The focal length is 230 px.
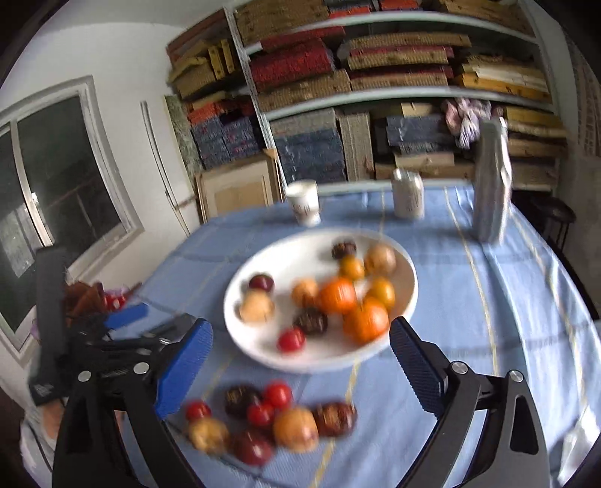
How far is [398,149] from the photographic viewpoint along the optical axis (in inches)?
42.94

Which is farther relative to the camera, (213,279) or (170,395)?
(213,279)

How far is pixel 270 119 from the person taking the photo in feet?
3.95

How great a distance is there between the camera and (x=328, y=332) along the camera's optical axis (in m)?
0.26

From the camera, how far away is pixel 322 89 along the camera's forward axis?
3.258 ft

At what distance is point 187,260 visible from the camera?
0.52 metres

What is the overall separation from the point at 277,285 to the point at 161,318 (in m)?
0.23

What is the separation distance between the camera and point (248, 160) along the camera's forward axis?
1334 mm

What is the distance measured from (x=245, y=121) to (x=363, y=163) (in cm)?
80.5

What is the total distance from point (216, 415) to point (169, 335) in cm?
12.7

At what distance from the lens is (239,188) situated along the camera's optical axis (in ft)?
4.57

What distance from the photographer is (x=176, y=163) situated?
4.462ft

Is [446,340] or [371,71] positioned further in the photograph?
[371,71]

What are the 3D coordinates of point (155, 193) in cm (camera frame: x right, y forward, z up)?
(-95.5, 125.2, 41.1)

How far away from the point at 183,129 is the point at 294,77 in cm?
93.0

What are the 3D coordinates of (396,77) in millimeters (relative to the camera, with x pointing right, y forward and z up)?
(480, 840, 910)

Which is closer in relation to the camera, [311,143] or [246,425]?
[246,425]

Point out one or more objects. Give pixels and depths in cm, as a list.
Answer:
- pale drink can [407,197]: 39.9 cm
- white paper cup [304,202]: 48.8 cm
- tall grey textured bottle [492,180]: 25.2 cm
